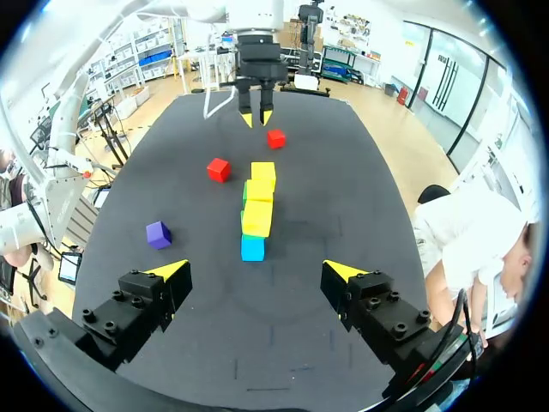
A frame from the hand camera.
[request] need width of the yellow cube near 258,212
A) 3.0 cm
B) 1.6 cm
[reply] A)
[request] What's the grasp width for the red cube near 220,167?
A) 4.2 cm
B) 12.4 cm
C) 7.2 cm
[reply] A)
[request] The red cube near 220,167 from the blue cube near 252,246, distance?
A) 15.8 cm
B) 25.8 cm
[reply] A)
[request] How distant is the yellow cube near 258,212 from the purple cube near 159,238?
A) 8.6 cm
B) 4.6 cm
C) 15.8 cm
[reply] C)
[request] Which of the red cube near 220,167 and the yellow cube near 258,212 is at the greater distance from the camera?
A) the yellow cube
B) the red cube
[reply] B)
